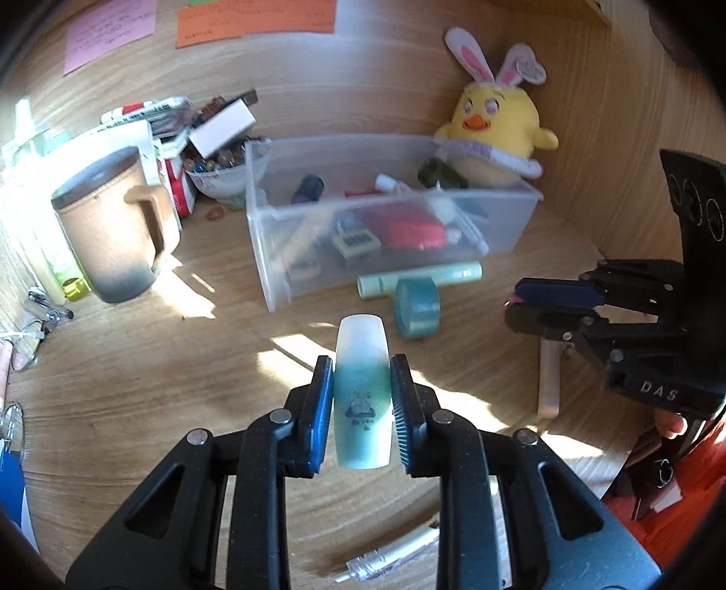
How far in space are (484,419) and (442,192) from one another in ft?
0.498

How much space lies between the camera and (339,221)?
16.5cm

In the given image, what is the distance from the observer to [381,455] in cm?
10.1

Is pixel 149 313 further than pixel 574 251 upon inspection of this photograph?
No

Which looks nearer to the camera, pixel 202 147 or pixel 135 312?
pixel 135 312

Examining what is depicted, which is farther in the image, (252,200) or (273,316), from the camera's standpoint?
(273,316)

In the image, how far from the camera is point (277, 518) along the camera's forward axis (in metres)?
0.043

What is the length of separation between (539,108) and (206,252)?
52.8 cm

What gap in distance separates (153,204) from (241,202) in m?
0.154

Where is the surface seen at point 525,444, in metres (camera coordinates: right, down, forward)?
(0.047, 0.043, 0.062)

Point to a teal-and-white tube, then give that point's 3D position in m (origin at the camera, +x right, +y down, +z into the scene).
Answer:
(362,395), at (0.000, 0.042, 0.110)

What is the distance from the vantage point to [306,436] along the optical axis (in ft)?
0.239

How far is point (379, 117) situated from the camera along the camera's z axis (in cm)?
37.4

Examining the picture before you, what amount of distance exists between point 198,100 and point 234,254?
0.236m

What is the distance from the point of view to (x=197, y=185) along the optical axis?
0.263m

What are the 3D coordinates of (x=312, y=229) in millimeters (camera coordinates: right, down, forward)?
(-30, -39, 162)

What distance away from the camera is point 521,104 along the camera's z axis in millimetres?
284

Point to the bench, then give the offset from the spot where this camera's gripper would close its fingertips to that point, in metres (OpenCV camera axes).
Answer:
[136, 363], offset (-0.161, 0.015, 0.016)

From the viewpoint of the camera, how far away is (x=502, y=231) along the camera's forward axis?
237 mm
